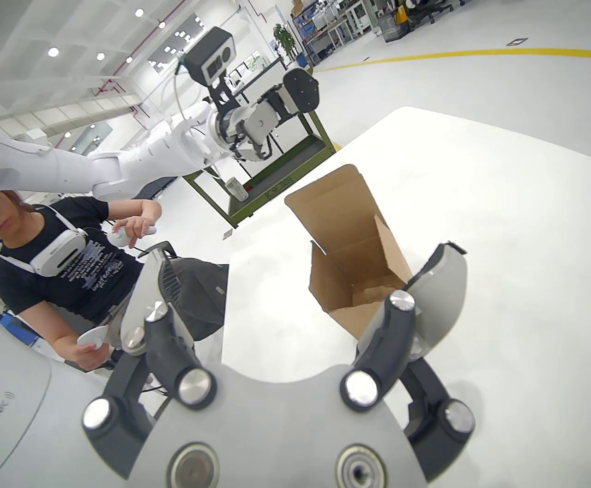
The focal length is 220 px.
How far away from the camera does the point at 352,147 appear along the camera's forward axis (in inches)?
22.50

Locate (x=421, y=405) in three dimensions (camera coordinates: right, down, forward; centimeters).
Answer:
(4.8, 5.8, 7.3)

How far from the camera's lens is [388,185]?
0.401m

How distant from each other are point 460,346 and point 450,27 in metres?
3.900

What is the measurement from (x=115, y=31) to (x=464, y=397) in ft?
22.662

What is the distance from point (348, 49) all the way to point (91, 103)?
5.775 meters

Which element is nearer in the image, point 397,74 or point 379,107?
point 379,107

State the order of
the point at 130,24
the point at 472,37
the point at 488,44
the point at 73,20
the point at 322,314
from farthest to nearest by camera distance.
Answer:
1. the point at 130,24
2. the point at 73,20
3. the point at 472,37
4. the point at 488,44
5. the point at 322,314

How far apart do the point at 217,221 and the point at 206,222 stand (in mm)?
312

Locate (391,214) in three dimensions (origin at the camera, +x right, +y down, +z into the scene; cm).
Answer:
(17.6, -3.7, 35.6)

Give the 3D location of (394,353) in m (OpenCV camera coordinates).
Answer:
(0.033, 0.034, 0.064)

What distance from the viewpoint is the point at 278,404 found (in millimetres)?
56

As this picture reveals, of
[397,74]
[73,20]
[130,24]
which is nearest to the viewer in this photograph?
[397,74]

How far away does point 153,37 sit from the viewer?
15.356ft

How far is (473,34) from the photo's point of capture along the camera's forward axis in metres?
1.901

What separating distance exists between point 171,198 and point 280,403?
508.5 centimetres

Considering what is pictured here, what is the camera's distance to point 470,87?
1.449m

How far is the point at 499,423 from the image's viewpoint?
153 millimetres

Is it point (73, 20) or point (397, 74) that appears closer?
point (397, 74)

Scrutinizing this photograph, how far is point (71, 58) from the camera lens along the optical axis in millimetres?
3864

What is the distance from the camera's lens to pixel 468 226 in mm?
264

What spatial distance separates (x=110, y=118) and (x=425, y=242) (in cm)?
649.5

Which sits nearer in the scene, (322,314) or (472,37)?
(322,314)
